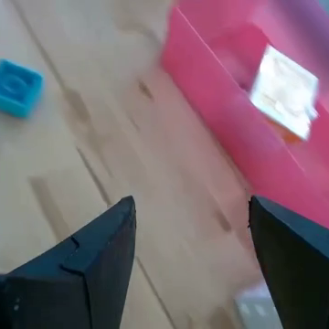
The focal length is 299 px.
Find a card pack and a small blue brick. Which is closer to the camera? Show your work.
Card pack: at (285, 91), depth ≈ 29.3 cm
Small blue brick: at (12, 87), depth ≈ 22.1 cm
Compare the depths: 22.1 < 29.3
Closer: small blue brick
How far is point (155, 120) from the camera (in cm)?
27.7
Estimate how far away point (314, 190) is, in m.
0.223
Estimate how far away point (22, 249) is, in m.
0.200
